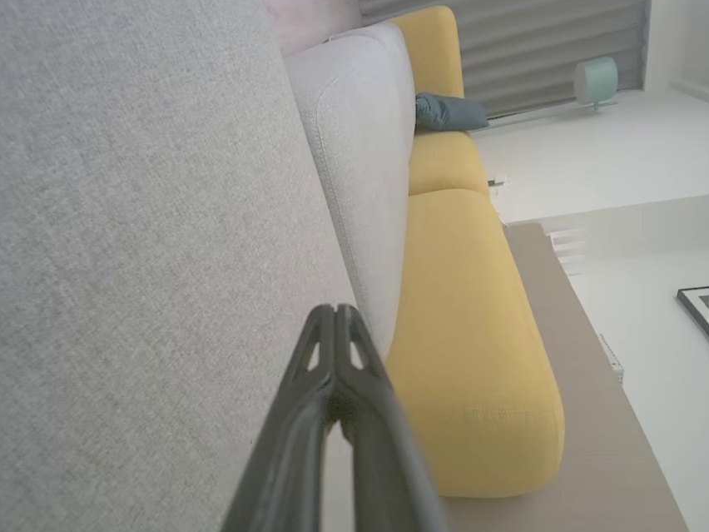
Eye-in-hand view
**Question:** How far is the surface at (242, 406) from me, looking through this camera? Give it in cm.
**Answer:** Estimated at 21.4 cm.

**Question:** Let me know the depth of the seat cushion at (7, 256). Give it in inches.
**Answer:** 4.5 in from the camera.

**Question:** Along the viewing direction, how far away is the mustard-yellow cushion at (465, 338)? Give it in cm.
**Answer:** Its depth is about 93.3 cm.

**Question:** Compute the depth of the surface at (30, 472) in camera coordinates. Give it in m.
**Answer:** I'd estimate 0.113 m.

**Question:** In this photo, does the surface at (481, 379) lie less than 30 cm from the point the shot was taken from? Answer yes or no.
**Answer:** no

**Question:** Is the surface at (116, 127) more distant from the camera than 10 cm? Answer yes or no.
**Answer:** yes

